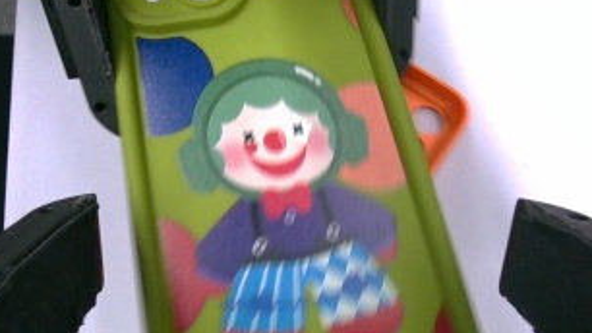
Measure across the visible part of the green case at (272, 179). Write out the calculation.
Actual span ≈ 7.3 cm
Edges: (131, 199), (424, 158)
Apparent span = sqrt((424 - 131)^2 + (199 - 158)^2) = 296 px
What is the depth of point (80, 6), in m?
0.10
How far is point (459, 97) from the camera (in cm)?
21.0
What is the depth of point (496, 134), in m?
0.22
